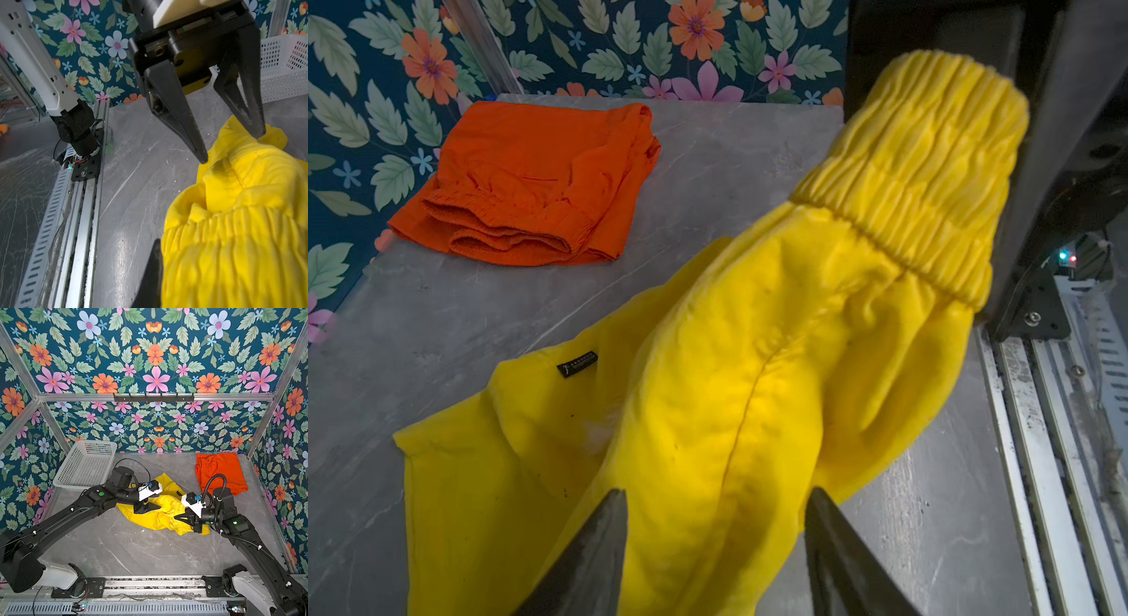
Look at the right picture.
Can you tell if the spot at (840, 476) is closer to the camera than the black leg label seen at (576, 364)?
Yes.
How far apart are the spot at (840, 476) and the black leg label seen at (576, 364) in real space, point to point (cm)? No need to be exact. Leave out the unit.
28
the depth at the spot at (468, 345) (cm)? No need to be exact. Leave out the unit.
37
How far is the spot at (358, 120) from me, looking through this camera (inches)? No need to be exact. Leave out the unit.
17
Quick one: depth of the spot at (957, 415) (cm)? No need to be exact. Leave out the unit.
31
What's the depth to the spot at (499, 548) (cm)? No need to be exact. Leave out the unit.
28
